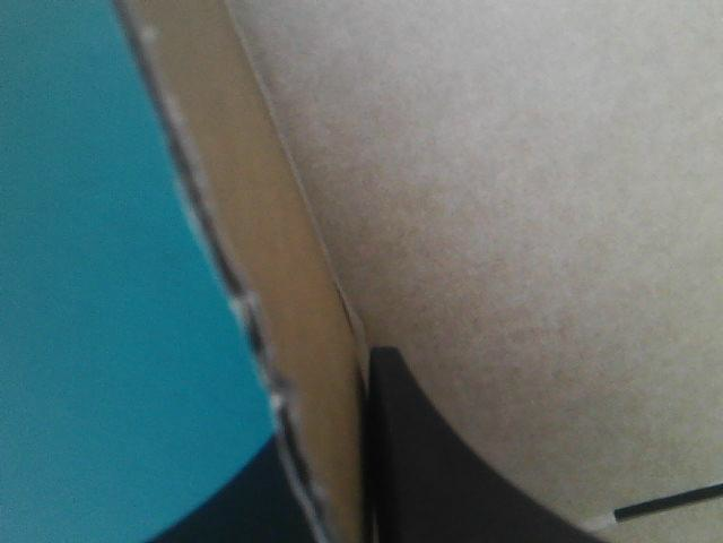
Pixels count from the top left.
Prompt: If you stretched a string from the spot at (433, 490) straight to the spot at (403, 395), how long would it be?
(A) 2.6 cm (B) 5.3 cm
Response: (A)

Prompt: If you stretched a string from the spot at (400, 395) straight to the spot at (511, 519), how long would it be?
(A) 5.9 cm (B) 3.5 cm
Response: (B)

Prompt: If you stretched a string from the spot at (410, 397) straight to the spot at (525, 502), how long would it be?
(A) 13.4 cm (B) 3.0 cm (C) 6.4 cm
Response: (B)

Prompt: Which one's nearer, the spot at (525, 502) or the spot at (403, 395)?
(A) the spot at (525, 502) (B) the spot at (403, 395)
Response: (A)

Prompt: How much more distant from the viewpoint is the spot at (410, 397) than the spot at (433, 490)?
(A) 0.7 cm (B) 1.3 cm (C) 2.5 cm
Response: (C)

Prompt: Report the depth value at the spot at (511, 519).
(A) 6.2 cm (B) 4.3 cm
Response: (A)

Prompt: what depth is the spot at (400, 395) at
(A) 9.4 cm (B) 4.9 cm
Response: (A)

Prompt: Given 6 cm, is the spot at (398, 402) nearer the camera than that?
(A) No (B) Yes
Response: (A)

